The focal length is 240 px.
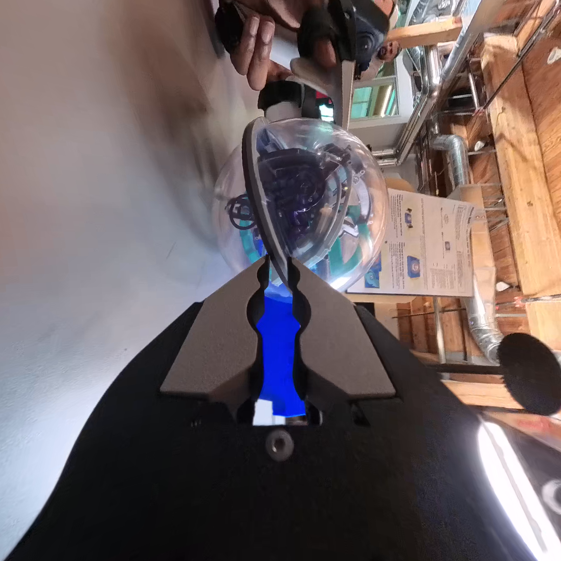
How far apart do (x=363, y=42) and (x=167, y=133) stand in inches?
10.94

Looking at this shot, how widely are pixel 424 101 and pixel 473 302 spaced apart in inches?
124.41

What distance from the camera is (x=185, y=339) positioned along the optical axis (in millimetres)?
79

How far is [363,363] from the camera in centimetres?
7.1

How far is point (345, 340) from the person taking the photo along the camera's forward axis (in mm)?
79

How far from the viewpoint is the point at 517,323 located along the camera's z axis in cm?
316.4

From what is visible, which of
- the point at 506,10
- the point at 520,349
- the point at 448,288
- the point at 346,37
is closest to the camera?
the point at 346,37

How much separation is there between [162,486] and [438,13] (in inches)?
264.27

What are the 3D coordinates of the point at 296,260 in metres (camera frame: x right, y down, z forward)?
(0.009, -0.011, 0.127)

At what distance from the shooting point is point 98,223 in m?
0.107

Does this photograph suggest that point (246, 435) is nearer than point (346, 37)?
Yes

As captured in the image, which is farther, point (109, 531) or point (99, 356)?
point (99, 356)

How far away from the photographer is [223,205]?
0.563 ft

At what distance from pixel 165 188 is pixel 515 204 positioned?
3.947m

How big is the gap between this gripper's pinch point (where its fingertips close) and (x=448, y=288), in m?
0.698

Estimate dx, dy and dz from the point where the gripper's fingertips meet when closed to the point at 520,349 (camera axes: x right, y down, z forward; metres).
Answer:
(1.295, 0.387, 1.116)

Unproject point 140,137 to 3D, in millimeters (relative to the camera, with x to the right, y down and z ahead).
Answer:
(-79, -80, 132)

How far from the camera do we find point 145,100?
0.448 feet

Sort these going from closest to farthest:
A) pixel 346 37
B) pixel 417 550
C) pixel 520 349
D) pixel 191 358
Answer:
pixel 417 550, pixel 191 358, pixel 346 37, pixel 520 349

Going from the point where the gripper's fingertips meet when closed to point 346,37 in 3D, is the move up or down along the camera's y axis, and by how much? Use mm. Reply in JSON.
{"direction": "up", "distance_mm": 201}

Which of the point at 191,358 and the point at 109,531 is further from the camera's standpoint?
the point at 191,358

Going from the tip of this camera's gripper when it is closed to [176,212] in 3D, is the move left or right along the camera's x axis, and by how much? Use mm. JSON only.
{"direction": "left", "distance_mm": 73}

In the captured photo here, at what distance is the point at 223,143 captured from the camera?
249 mm

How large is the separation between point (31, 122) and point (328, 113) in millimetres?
381

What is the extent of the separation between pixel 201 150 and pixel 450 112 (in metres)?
5.422

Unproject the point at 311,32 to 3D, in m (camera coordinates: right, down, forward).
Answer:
(0.027, -0.215, 0.203)

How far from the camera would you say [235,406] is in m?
0.073
